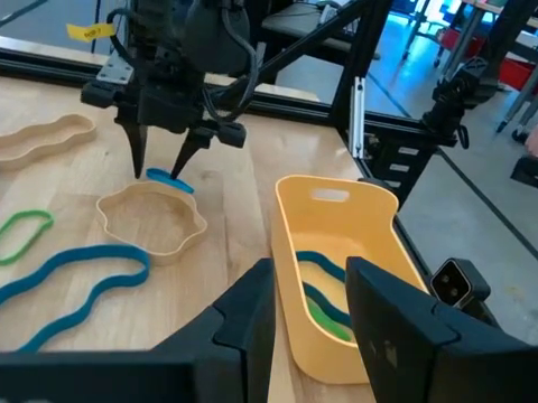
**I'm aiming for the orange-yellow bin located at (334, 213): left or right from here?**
Right for the orange-yellow bin located at (334, 213).

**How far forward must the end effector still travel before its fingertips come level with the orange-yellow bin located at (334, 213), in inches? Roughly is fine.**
12in from the fingertips.

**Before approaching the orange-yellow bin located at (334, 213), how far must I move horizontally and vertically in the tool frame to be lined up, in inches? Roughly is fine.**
The gripper should go 2in to the right and 4in down.

